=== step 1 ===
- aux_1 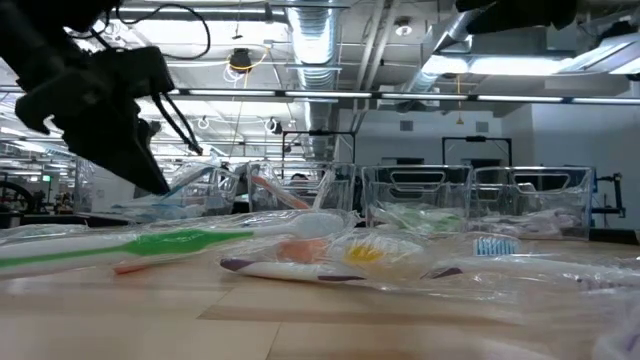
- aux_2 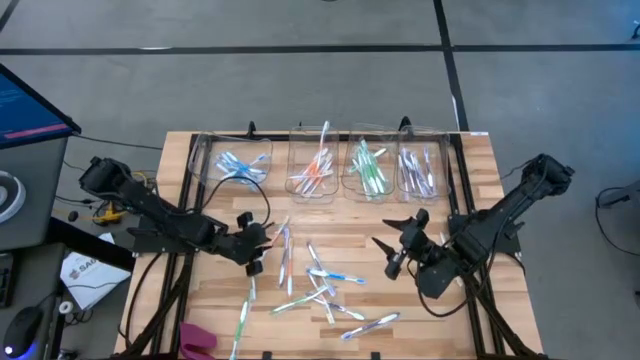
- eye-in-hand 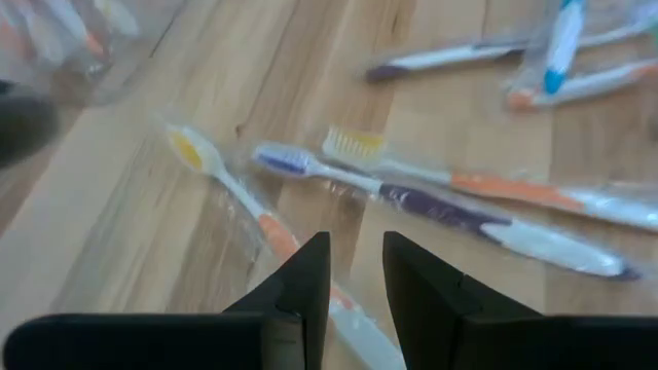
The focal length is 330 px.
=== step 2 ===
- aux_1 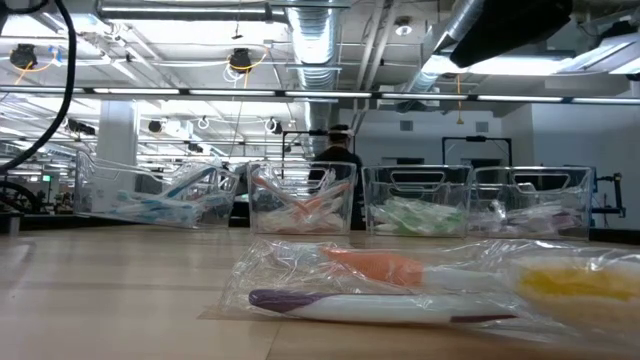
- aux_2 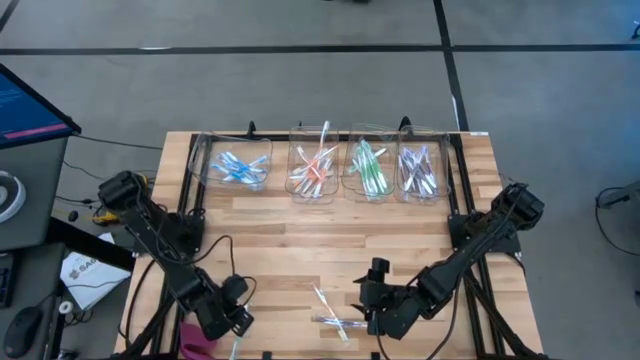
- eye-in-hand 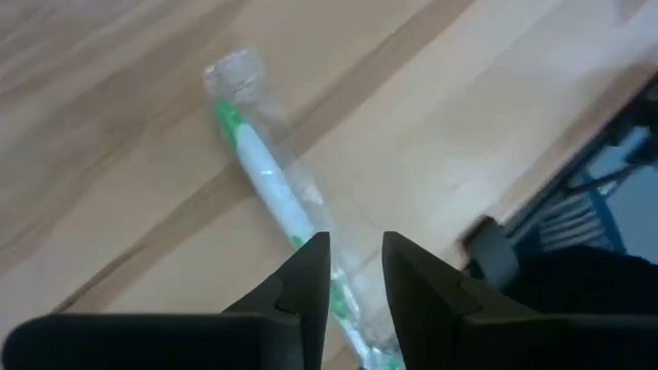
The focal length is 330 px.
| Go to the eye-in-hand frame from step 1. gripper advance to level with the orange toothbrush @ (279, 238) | 46 millimetres |
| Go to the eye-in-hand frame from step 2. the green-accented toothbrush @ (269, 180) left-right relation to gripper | left |
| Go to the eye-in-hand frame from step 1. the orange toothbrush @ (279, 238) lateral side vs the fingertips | left |
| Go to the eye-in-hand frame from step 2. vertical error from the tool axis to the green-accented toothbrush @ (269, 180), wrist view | 12 millimetres up |
